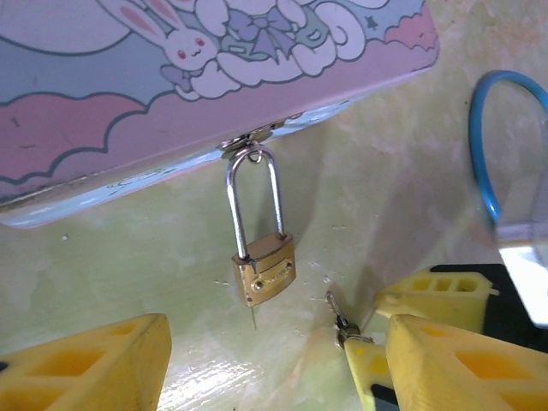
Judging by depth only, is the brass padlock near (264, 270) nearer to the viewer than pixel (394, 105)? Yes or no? Yes
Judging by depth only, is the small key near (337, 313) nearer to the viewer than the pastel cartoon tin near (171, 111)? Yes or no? No
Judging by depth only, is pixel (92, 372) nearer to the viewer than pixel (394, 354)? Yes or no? Yes
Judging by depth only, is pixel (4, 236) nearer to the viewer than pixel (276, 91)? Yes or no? No
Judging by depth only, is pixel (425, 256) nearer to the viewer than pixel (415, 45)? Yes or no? No
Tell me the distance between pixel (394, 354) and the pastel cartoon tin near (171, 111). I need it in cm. 8.5 cm
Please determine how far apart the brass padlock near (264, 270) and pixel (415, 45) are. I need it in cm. 11.0 cm
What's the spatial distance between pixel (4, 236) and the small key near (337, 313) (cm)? 15.6 cm
